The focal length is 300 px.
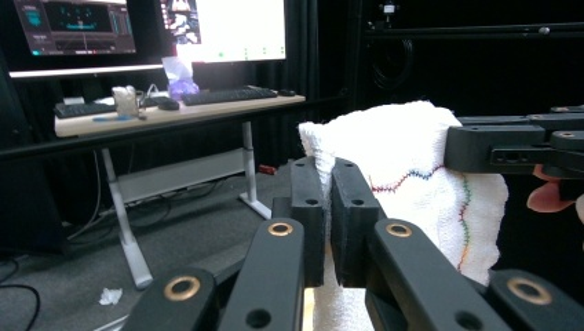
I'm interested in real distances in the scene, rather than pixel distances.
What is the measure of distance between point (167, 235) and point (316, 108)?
3.517 ft

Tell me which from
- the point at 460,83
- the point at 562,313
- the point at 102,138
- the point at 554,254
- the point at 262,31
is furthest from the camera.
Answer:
the point at 262,31

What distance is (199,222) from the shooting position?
1763mm

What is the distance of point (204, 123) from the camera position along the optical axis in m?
1.057

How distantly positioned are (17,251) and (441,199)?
71.35 inches

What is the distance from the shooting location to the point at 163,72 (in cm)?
148.7

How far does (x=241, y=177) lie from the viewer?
92.09 inches

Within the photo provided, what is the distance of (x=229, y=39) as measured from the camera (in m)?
1.464

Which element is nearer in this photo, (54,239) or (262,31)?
(54,239)

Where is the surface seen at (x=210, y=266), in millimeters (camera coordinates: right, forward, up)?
(-386, 1418, -485)

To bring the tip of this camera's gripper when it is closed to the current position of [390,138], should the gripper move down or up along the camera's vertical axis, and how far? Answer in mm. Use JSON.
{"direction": "up", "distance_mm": 21}

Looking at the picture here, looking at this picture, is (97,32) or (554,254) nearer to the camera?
(554,254)

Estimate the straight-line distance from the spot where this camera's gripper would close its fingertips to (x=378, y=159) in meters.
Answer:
0.062

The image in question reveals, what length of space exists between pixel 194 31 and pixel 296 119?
125.3cm

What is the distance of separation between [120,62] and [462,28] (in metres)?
1.378

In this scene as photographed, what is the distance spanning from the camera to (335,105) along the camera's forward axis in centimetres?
142.0

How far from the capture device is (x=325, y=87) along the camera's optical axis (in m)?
1.435

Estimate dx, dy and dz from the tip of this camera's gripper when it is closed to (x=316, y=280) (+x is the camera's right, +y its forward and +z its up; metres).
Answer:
(-0.004, -0.029, -0.026)

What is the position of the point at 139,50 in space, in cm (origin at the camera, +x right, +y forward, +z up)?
(-68.8, 134.8, 52.2)

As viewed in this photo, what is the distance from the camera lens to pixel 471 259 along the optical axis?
187 millimetres

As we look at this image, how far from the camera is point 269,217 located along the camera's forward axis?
175.2cm

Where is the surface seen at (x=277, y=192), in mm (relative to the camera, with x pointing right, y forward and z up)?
(-96, 2133, -194)

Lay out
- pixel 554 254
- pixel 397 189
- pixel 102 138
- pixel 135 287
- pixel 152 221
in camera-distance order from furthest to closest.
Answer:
pixel 152 221 > pixel 135 287 > pixel 554 254 > pixel 102 138 > pixel 397 189

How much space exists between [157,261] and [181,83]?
2.836 feet

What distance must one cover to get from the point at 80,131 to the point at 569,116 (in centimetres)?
115.3

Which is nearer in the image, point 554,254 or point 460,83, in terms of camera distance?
point 554,254

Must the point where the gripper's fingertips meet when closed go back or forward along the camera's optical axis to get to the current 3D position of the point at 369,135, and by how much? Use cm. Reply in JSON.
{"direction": "forward", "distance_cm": 5.1}
